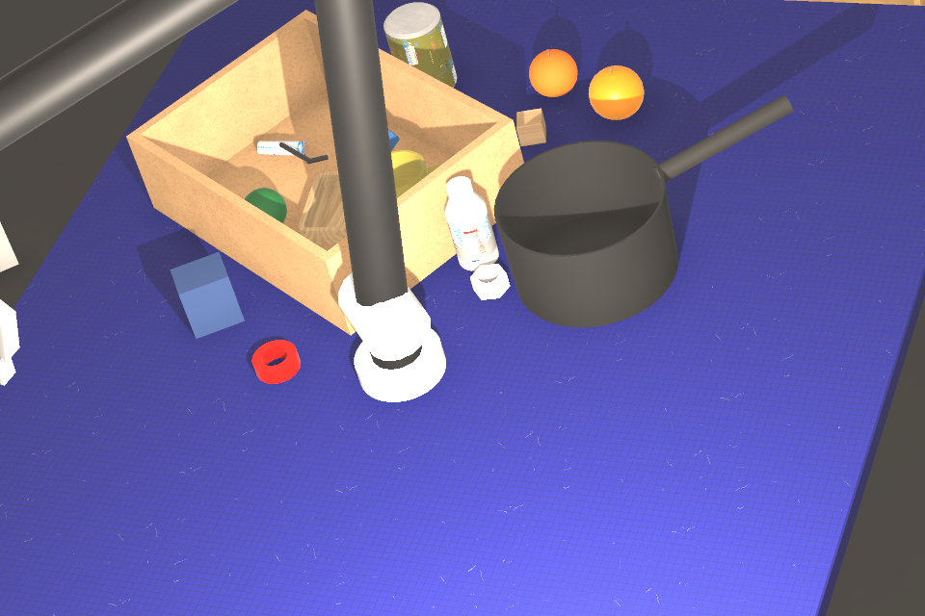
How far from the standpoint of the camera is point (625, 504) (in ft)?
9.166

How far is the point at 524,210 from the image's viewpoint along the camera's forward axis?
308.9 cm

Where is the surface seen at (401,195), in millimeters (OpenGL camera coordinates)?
(-72, 131, -3059)

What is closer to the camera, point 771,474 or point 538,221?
point 771,474

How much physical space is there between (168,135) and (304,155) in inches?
6.84

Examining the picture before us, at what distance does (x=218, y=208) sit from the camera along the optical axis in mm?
3163

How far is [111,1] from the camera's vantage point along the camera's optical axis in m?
5.125

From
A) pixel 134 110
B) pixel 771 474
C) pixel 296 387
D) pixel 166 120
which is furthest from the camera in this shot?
pixel 134 110

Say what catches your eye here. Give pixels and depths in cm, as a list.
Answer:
- hex key (302, 155): 329.5 cm
- block (207, 295): 310.0 cm

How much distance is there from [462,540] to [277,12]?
1054 millimetres

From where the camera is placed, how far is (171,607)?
2.826m

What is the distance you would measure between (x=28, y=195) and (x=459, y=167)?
71.47 inches

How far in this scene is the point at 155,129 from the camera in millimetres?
3268

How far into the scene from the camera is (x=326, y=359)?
3.061 metres

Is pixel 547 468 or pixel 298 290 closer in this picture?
pixel 547 468

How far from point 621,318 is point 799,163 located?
32.0 centimetres

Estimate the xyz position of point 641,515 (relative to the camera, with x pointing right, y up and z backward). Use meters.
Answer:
(0.190, -0.221, -2.778)

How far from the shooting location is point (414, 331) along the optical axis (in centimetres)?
293.0
